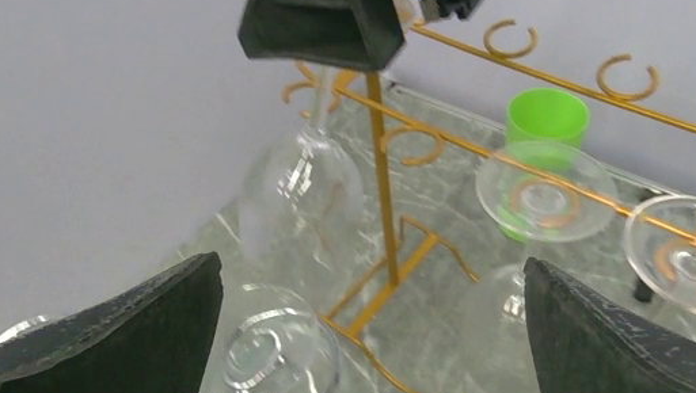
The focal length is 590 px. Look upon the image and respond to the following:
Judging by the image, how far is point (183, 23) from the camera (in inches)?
24.48

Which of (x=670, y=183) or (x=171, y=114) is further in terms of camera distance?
(x=670, y=183)

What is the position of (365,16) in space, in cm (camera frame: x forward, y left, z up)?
(18.9, -0.6, 5.8)

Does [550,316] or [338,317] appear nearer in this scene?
[550,316]

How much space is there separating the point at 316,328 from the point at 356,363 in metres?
0.372

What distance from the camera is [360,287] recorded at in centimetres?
66.0

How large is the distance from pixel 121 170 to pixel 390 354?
33.9 centimetres

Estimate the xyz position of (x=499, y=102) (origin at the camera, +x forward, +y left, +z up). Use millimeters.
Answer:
(861, -228, 140)

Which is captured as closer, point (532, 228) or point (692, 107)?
point (532, 228)

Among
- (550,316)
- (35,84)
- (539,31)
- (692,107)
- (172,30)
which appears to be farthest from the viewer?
(539,31)

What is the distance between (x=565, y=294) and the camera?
0.373ft

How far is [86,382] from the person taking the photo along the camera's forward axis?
0.089 metres

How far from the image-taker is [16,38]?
0.500 metres

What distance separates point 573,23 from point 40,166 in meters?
0.608

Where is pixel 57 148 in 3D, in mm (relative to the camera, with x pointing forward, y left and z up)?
(564, 268, 44)

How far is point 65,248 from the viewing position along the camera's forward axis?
0.611 meters

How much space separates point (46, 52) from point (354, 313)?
0.385m

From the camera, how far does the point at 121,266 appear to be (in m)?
0.677

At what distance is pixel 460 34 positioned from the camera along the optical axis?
83.1 centimetres

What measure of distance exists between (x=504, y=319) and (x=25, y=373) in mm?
311

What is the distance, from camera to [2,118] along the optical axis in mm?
516

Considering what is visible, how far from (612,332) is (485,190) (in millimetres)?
201

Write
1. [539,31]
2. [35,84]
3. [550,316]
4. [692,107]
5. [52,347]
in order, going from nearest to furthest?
[52,347] → [550,316] → [35,84] → [692,107] → [539,31]
